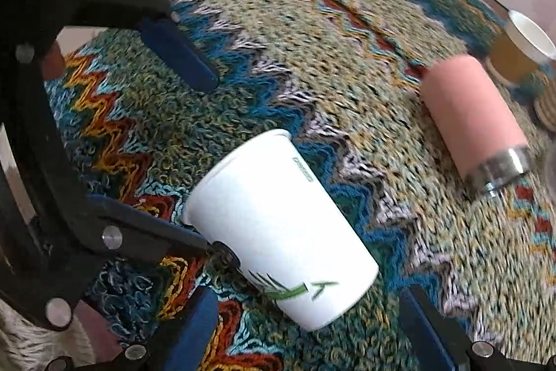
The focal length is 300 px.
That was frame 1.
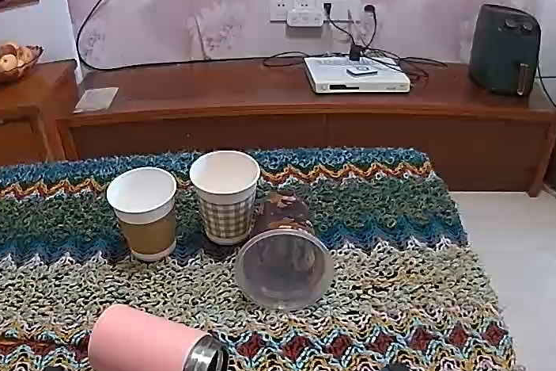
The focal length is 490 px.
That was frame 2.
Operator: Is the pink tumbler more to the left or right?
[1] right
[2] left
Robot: [2]
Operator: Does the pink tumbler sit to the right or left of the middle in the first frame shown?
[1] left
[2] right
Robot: [2]
